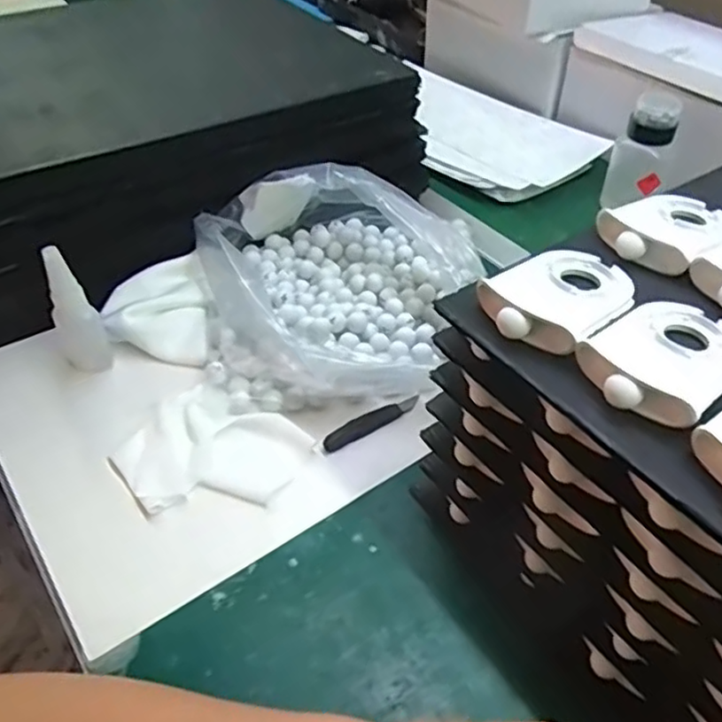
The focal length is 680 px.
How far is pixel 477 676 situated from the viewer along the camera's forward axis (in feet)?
1.21

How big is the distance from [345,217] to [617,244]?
32.0cm

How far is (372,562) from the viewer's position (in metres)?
0.42

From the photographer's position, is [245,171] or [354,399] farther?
[245,171]

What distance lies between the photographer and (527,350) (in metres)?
0.32

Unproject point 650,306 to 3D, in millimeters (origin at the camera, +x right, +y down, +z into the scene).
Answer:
(144, -27, 330)

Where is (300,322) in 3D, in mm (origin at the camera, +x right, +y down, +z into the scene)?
(-46, -30, 526)

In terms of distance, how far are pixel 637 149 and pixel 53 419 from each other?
1.885 feet

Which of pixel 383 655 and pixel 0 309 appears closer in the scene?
pixel 383 655

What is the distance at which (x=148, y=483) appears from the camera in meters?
0.46

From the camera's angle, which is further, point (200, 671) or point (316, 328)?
point (316, 328)

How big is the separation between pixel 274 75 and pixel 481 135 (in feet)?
0.85

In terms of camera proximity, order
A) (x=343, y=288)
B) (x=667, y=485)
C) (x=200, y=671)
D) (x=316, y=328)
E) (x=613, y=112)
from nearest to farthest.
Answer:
(x=667, y=485) → (x=200, y=671) → (x=316, y=328) → (x=343, y=288) → (x=613, y=112)

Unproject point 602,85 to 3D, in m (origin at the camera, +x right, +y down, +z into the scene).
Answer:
(0.283, -0.322, 0.777)

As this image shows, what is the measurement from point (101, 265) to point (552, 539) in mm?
419

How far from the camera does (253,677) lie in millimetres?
372

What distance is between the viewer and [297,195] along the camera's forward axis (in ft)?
1.90

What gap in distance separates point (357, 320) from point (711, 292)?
0.26 meters

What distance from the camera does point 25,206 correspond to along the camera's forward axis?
494mm

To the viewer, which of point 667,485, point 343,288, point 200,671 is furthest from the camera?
point 343,288

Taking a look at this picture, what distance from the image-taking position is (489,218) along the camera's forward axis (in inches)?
28.86

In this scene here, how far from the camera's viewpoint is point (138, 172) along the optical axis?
1.734 feet

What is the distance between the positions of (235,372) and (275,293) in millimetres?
86
